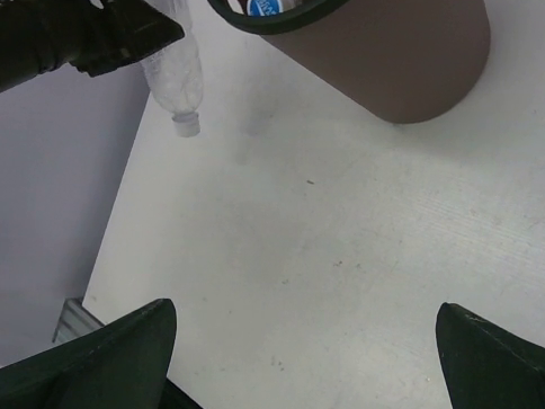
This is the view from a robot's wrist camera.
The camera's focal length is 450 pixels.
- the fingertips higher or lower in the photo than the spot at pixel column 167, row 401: higher
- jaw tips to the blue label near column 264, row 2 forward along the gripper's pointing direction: 0.255 m
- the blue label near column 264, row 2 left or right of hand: left
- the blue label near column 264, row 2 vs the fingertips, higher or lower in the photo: higher
